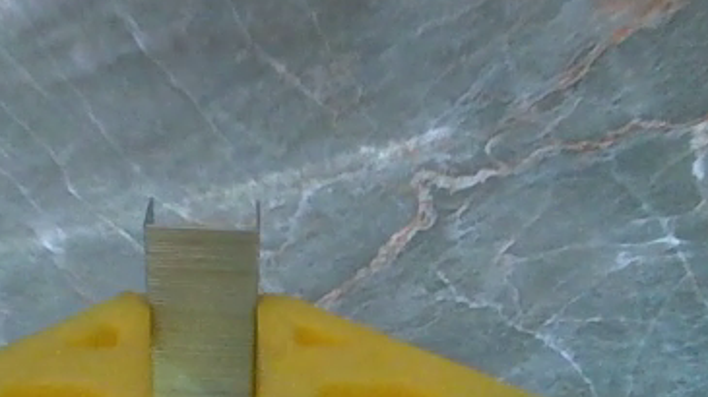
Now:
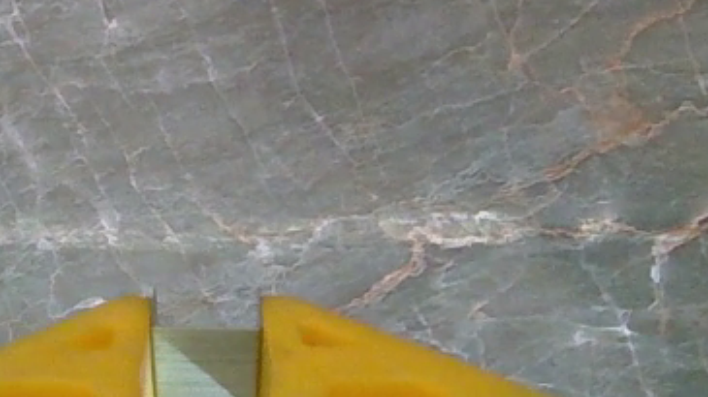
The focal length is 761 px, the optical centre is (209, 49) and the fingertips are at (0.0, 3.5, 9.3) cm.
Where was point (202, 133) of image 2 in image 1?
[143, 113]
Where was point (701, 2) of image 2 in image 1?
out of view
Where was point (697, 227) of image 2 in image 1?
out of view
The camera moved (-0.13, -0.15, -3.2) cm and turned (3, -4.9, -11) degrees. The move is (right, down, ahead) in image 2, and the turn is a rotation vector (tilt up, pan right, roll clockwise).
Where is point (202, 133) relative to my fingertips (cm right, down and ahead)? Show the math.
Match in image 1: (143, 113)
Lens distortion: small
Without the rotation = (143, 113) rotated by (-3, 4.9, 11) degrees = (193, 145)
Shift in y = 145 − 133 = 12 px
Pixels from centre = 145 − 49 = 96 px
Depth = (focal length × move down − pixels from centre × move ahead) / shift = (761 × (-0.15) − 96 × (-3.2)) / 12 = (-114.15 − (-307.2)) / 12 = 193.05 / 12 = 16.1 cm
Right of the camera = (x − centre x) × depth / focal length = (202 − 209) × 16.1 / 761 = -0.1 cm
Down from the camera = (y − centre y) × depth / focal length = (133 − 49) × 16.1 / 761 = 1.8 cm
From the fingertips = (right, down, depth) − fingertips = (-0.1, 1.8, 16.1) − (0.0, 3.5, 9.3) = (-0.1, -1.7, 6.8) cm
Would closing now pinch that exact spot? no
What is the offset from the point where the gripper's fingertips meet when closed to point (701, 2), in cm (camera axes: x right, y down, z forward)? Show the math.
Match in image 1: out of view, so can't triangulate
Estimated depth ≈ 14.2 cm
Right of the camera = (x − centre x) × depth / focal length = (701 − 209) × 14.2 / 761 = 9.2 cm
Down from the camera = (y − centre y) × depth / focal length = (2 − 49) × 14.2 / 761 = -0.9 cm
From the fingertips = (right, down, depth) − fingertips = (9.2, -0.9, 14.2) − (0.0, 3.5, 9.3) = (9.2, -4.4, 4.9) cm
Would closing now pinch that exact spot? no
